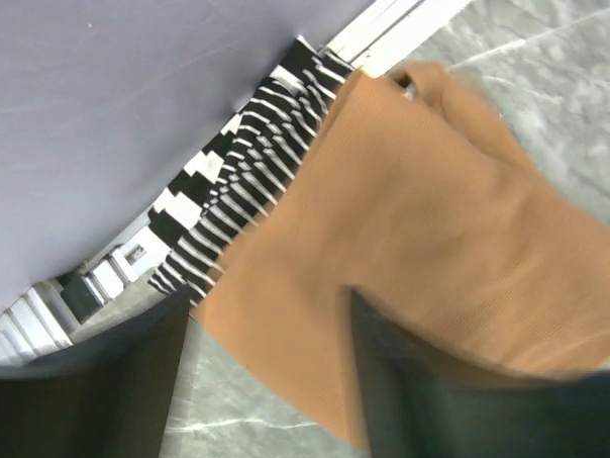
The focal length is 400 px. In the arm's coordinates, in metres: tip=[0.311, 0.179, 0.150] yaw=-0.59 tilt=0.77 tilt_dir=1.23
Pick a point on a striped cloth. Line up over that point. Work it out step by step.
Striped cloth: at (268, 136)
Spot straight below the gripper: (301, 263)
Gap right in the image ≈ -0.030 m
Gap up in the image ≈ 0.070 m
Image right, in the arm's axes = (cos(yaw), sin(yaw)) = (cos(-0.59), sin(-0.59)) = (0.831, -0.556)
Image up, in the arm's axes = (-sin(yaw), cos(yaw)) = (0.556, 0.831)
Move = gap right * image right + gap up * image up = -0.030 * (0.831, -0.556) + 0.070 * (0.556, 0.831) = (0.014, 0.075) m
Goal = tip + move = (0.311, 0.179) + (0.014, 0.075) = (0.325, 0.254) m
Length of the move = sqrt(0.014^2 + 0.075^2) = 0.076 m
Lined up before the move (within 0.02 m)? 0.076 >= 0.02, so no
